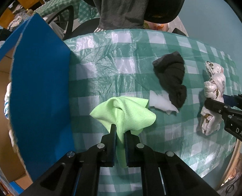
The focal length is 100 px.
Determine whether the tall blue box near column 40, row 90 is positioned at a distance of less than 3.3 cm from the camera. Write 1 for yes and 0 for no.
0
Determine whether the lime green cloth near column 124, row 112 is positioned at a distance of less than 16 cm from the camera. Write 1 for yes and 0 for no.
1
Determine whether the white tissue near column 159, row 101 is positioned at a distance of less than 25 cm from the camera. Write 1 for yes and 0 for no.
1
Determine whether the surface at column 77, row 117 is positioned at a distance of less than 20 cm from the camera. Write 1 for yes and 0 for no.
1
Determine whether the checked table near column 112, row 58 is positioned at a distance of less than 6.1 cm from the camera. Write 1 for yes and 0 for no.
0
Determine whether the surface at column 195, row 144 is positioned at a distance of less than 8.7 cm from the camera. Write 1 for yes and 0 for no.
0
